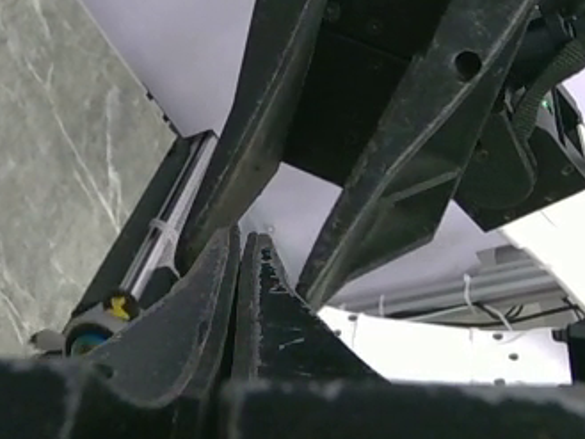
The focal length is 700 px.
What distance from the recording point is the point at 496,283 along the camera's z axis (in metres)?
0.79

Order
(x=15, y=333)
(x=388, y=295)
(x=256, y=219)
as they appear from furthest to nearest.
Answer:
(x=388, y=295)
(x=256, y=219)
(x=15, y=333)

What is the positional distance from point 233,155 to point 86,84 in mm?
480

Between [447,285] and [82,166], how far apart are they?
457 millimetres

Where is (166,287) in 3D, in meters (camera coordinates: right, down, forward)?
(-0.117, 0.062, 0.648)

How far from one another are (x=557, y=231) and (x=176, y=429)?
0.33m

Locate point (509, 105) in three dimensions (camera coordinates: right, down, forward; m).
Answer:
(0.088, -0.046, 0.281)

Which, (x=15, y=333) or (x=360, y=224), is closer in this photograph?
(x=360, y=224)

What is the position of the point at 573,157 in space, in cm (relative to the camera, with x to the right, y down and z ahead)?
(12.5, -2.8, 31.2)

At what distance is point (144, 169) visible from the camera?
66.0cm

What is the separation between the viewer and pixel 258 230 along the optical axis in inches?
32.05

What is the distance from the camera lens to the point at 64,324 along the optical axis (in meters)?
0.53

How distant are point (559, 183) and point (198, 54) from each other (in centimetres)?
47.0

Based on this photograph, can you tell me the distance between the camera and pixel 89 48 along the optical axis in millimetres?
631

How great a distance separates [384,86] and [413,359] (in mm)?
305

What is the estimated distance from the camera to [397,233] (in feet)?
0.70

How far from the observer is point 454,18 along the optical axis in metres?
0.18

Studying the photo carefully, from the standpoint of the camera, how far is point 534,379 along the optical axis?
0.46 meters

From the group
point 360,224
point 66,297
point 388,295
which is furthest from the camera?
point 388,295

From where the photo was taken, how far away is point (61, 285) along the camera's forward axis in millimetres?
537

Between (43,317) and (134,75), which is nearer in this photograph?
(43,317)

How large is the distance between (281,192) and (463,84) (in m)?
0.64

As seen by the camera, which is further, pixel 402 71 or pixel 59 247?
pixel 59 247
